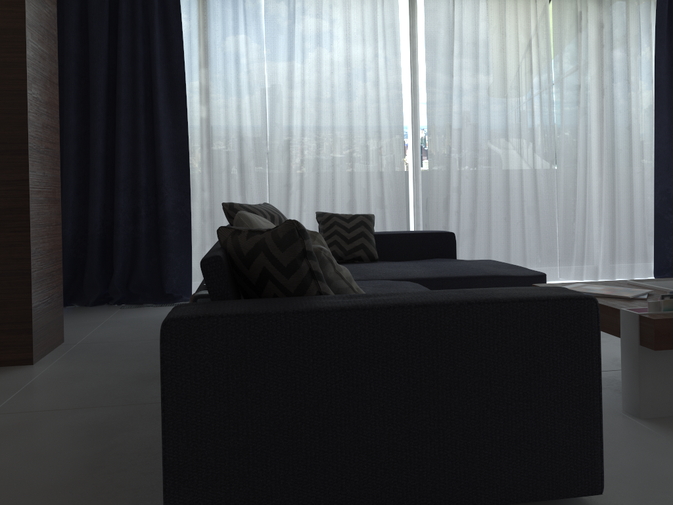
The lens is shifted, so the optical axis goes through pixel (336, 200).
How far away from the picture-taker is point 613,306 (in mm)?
2042

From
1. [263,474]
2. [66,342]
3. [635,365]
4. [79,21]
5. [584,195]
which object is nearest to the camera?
[263,474]

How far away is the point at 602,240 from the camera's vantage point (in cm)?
495

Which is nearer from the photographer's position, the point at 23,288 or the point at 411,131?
the point at 23,288

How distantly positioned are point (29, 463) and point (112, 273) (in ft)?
9.30

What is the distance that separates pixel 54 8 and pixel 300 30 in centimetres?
197

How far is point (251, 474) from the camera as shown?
124 cm

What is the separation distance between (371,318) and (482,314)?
259 millimetres

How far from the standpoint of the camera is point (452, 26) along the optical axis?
4697 mm

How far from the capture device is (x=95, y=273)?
4.28m

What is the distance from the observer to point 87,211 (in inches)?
171

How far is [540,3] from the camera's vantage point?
4.87 m

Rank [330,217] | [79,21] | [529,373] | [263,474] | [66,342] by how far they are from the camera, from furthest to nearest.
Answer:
[79,21] > [330,217] > [66,342] > [529,373] > [263,474]

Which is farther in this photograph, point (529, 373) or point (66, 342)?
point (66, 342)

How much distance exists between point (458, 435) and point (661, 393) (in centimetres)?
100

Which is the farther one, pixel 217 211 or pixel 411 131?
pixel 411 131

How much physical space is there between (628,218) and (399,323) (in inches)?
171

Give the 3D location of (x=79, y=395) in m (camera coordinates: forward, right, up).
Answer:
(2.26, -1.00, -0.76)

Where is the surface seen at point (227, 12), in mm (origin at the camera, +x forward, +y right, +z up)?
(4547, -857, 1471)

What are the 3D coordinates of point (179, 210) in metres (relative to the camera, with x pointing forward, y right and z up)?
(4.42, -1.19, -0.08)

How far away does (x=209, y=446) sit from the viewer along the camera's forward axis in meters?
1.23

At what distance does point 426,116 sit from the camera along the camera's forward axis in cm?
471

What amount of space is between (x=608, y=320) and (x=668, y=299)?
0.69 feet
